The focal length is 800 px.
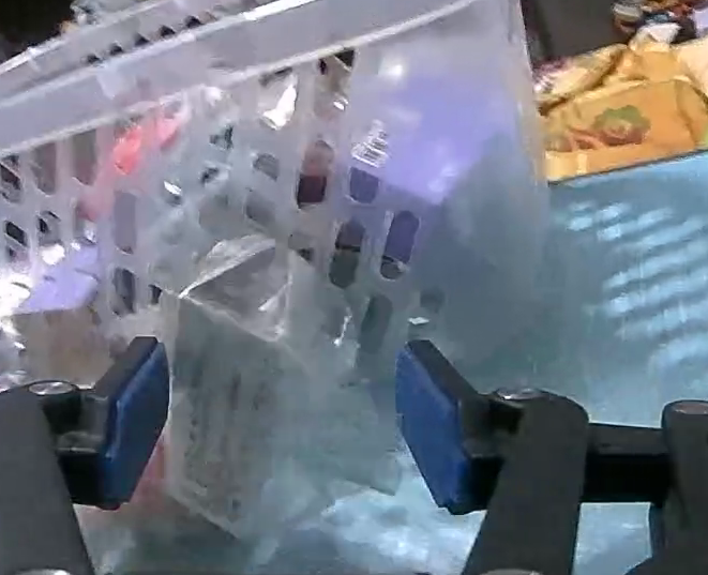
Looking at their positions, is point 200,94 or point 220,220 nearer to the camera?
point 200,94

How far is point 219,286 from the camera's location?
221mm

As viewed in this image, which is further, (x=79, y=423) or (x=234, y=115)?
(x=234, y=115)

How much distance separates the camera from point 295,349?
22.1cm

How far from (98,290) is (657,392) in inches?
6.84

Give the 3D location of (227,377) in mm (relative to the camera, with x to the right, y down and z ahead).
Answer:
(-34, 25, 218)

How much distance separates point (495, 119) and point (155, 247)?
0.353 ft

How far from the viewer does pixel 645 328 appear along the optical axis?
0.788 ft

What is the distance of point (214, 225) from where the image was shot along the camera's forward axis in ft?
0.758

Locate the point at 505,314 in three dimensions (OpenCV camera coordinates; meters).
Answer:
(0.048, 0.009, 0.253)

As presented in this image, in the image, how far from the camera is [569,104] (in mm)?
934

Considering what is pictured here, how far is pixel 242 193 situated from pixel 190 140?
0.071 ft

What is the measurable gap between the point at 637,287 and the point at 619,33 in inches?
55.54

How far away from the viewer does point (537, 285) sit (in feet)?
0.855

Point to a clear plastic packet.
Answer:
(260,394)

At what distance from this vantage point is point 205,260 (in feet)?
0.750

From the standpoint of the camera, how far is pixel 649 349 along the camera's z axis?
0.759 ft

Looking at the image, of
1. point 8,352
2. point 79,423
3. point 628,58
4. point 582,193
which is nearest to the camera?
point 79,423
